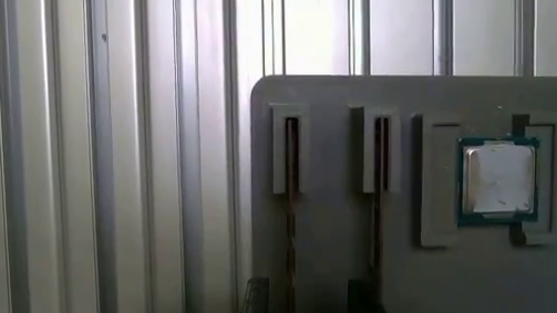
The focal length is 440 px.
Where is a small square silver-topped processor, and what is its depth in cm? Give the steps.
Location: (497, 180)
Opposite edges: (498, 141), (498, 216)
Apparent size = 216 − 141 = 75 px
True size ≈ 3.3 cm
Distance from the camera = focal length × true size ÷ apparent size = 440 × 3.3 ÷ 75 = 19.4 cm
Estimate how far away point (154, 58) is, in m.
0.198
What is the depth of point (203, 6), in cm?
19.8
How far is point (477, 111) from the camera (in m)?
0.194
